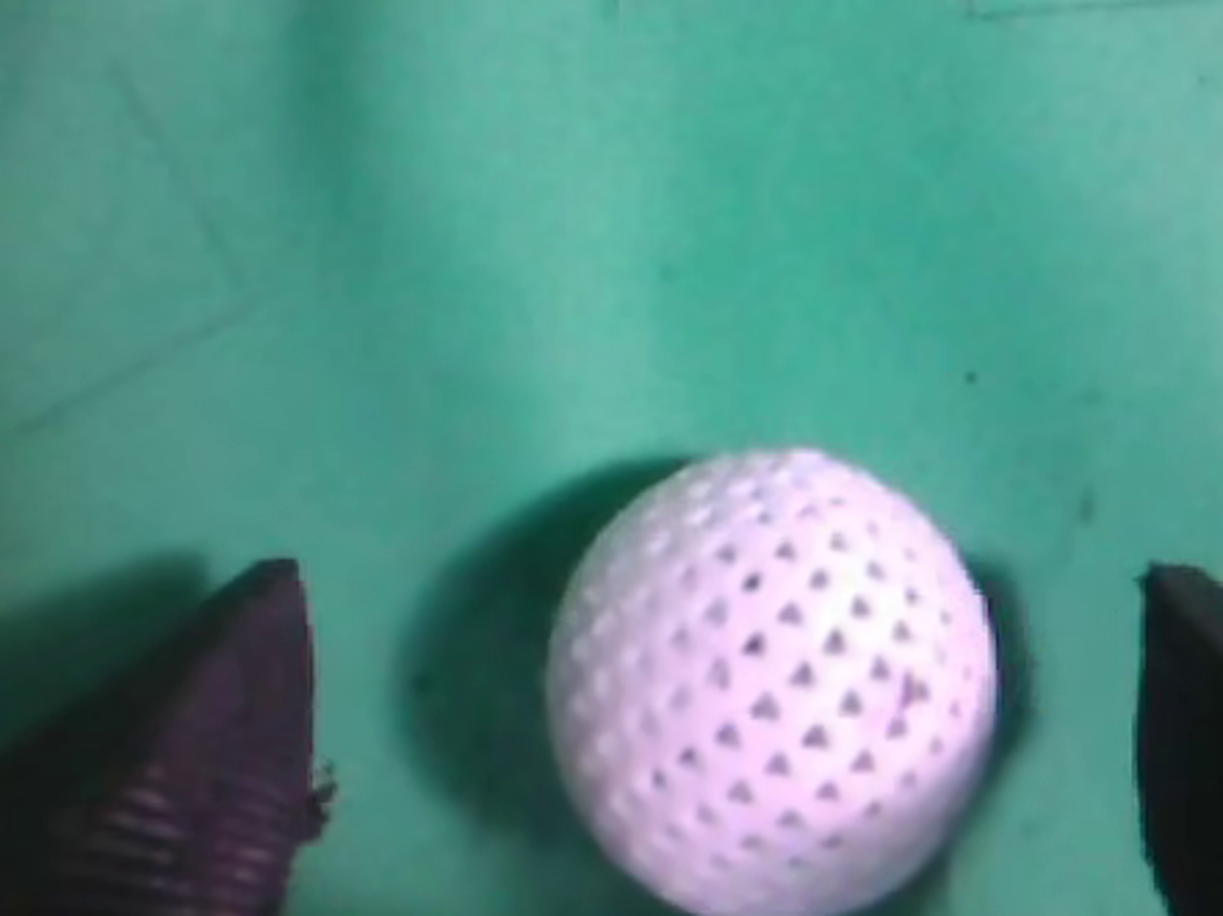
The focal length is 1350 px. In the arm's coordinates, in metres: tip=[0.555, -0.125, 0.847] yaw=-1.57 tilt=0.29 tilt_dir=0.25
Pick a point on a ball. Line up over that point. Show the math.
Ball: at (770, 660)
Going straight down, the gripper lands at: (712, 550)
Gap right in the image ≈ 0.005 m
Gap up in the image ≈ -0.006 m
Image right, in the arm's axes = (cos(yaw), sin(yaw)) = (cos(-1.57), sin(-1.57)) = (0.001, -1.000)
Image up, in the arm's axes = (-sin(yaw), cos(yaw)) = (1.000, 0.001)
Move = gap right * image right + gap up * image up = 0.005 * (0.001, -1.000) + (-0.006) * (1.000, 0.001) = (-0.006, -0.005) m
Goal = tip + move = (0.555, -0.125) + (-0.006, -0.005) = (0.549, -0.130) m
Length of the move = sqrt((-0.006)^2 + (-0.005)^2) = 0.008 m
Lined up before the move (within 0.02 m)? 0.008 < 0.02, so yes
